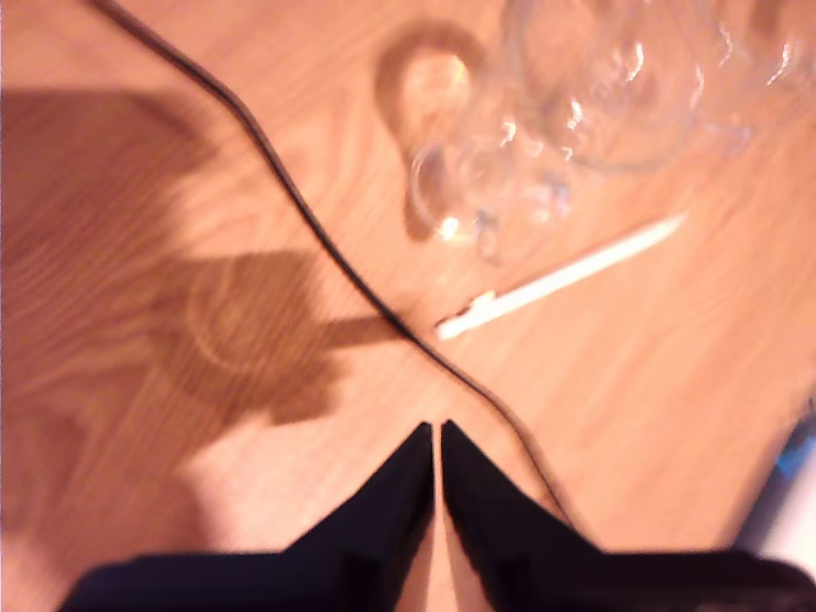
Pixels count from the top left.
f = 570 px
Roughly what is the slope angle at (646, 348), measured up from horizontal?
0°
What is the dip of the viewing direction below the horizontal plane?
74°
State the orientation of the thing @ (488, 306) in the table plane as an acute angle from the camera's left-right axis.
23°
